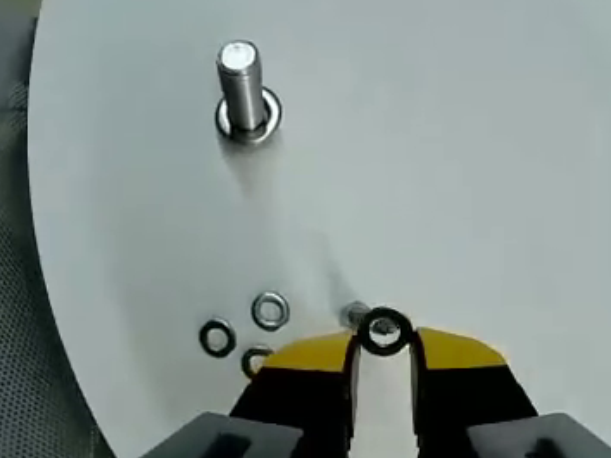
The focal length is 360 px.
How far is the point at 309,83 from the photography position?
8.31 inches

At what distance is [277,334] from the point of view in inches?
7.17

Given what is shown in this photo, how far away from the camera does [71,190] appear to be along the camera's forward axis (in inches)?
7.49

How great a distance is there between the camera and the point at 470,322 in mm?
187

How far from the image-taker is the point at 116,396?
17.0 cm

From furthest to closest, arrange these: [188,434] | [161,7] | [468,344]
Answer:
[161,7] → [468,344] → [188,434]

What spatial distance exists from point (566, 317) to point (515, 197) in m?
0.089

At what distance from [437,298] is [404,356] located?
3.7 cm

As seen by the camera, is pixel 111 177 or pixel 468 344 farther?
pixel 111 177

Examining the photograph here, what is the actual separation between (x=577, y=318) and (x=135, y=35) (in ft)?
1.185

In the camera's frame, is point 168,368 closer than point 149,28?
Yes

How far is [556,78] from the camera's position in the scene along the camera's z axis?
0.226 m

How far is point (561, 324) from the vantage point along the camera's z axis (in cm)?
18.8

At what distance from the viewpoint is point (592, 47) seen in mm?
241

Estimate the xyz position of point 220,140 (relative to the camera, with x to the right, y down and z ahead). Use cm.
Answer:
(-5.0, -4.8, 20.1)

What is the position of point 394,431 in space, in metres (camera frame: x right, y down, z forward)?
(0.042, 0.112, 0.174)

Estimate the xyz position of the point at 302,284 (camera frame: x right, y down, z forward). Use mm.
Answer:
(-2, 29, 188)

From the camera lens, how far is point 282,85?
0.210m

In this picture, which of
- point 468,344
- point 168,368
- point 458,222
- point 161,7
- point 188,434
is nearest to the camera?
point 188,434

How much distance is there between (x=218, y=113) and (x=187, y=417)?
0.165 metres

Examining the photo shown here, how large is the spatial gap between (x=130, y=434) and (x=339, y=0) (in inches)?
12.35

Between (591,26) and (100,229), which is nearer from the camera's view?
(100,229)

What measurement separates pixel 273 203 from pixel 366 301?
2.81 inches
